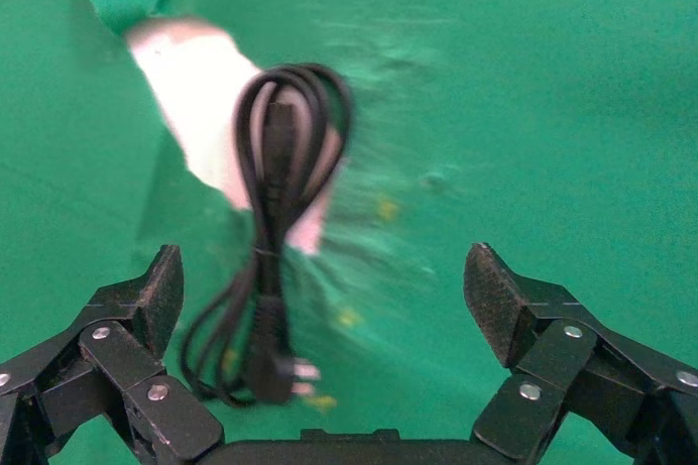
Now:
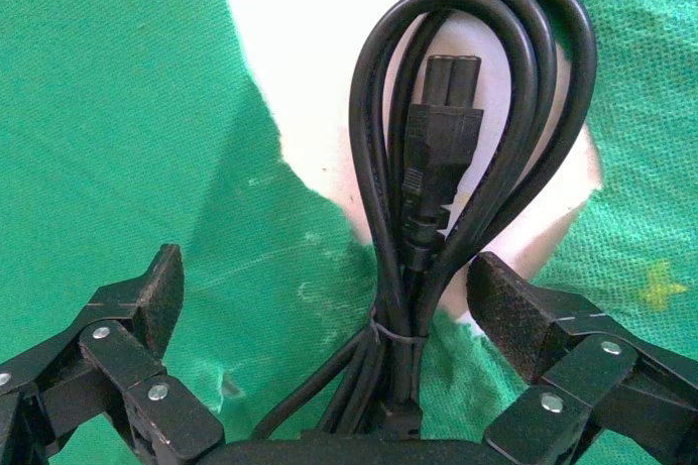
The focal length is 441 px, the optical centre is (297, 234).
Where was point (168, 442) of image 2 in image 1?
on the gripper
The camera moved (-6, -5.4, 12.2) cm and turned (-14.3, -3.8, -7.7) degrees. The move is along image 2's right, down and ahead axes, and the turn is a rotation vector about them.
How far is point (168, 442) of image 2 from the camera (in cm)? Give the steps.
Same point in image 1: it moves with the camera, so can't triangulate
Estimated depth ≈ 7.5 cm
